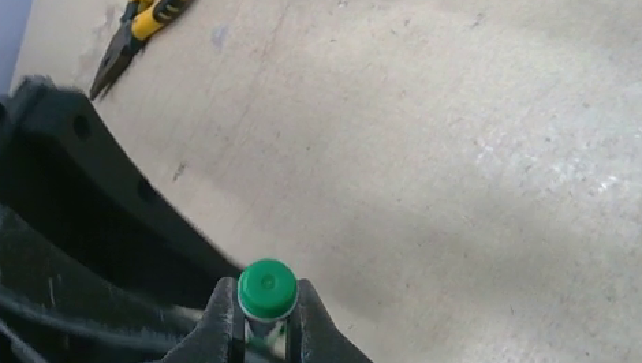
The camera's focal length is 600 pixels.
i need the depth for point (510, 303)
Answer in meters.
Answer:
0.223
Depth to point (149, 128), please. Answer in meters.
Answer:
0.409
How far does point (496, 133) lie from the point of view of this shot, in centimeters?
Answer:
23.8
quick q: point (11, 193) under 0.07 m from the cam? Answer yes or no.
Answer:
no
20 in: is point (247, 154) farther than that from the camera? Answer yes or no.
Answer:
no
